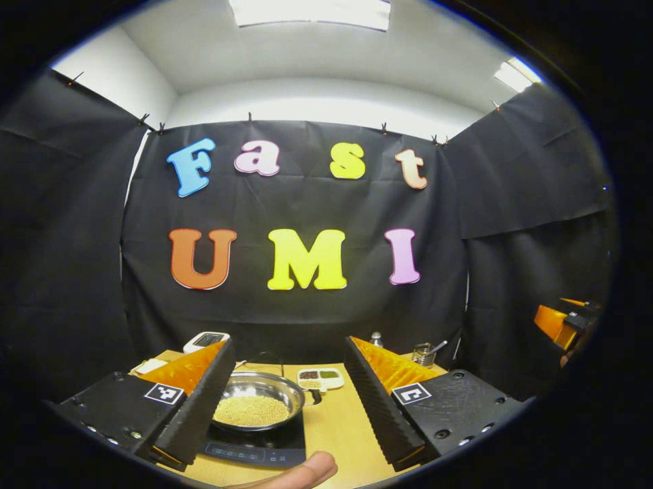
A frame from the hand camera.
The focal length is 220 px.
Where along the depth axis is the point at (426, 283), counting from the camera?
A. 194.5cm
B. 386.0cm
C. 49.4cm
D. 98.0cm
D

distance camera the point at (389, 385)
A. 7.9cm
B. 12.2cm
A

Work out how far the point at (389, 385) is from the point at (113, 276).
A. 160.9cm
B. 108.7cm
B

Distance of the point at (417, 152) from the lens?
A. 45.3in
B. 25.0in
A

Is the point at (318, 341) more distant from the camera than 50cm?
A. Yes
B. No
A

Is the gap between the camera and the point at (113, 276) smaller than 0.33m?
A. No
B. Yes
A

